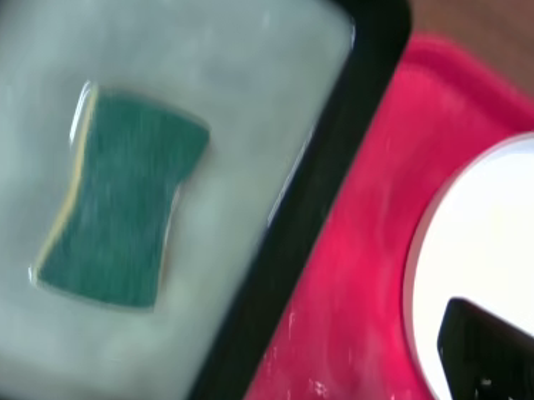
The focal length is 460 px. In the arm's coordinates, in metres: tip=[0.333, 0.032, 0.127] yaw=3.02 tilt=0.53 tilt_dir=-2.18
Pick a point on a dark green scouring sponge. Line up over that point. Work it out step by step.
Dark green scouring sponge: pixel (144, 143)
Going straight down, the gripper lands at: (144, 238)
Offset right in the picture: about -0.001 m
Offset up in the picture: about 0.041 m
Picture right, in the arm's axes = (cos(yaw), sin(yaw)) = (cos(3.02), sin(3.02)) = (-0.993, 0.121)
Picture up, in the arm's axes = (-sin(yaw), cos(yaw)) = (-0.121, -0.993)
Move = offset right * picture right + offset up * picture up = -0.001 * (-0.993, 0.121) + 0.041 * (-0.121, -0.993) = (-0.004, -0.041) m
New position = tip + move = (0.333, 0.032) + (-0.004, -0.041) = (0.329, -0.009) m
Distance to move = sqrt((-0.004)^2 + (-0.041)^2) = 0.041 m
Lined up before the move (within 0.02 m)? 0.041 >= 0.02, so no
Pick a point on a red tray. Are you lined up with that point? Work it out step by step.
Red tray: pixel (336, 366)
Going straight down, the gripper lands at: (144, 238)
Offset right in the picture: about 0.113 m
Offset up in the picture: about -0.082 m
Picture right, in the arm's axes = (cos(yaw), sin(yaw)) = (cos(3.02), sin(3.02)) = (-0.993, 0.121)
Picture up, in the arm's axes = (-sin(yaw), cos(yaw)) = (-0.121, -0.993)
Move = offset right * picture right + offset up * picture up = 0.113 * (-0.993, 0.121) + (-0.082) * (-0.121, -0.993) = (-0.102, 0.095) m
New position = tip + move = (0.333, 0.032) + (-0.102, 0.095) = (0.231, 0.127) m
Distance to move = sqrt((-0.102)^2 + 0.095^2) = 0.139 m
Lined up (within 0.02 m)? 0.139 >= 0.02, so no
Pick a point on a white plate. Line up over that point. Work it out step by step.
White plate: pixel (533, 242)
Going straight down, the gripper lands at: (144, 238)
Offset right in the picture: about 0.253 m
Offset up in the picture: about -0.016 m
Picture right, in the arm's axes = (cos(yaw), sin(yaw)) = (cos(3.02), sin(3.02)) = (-0.993, 0.121)
Picture up, in the arm's axes = (-sin(yaw), cos(yaw)) = (-0.121, -0.993)
Move = offset right * picture right + offset up * picture up = 0.253 * (-0.993, 0.121) + (-0.016) * (-0.121, -0.993) = (-0.249, 0.047) m
New position = tip + move = (0.333, 0.032) + (-0.249, 0.047) = (0.084, 0.079) m
Distance to move = sqrt((-0.249)^2 + 0.047^2) = 0.253 m
Lined up before the move (within 0.02 m)? 0.253 >= 0.02, so no
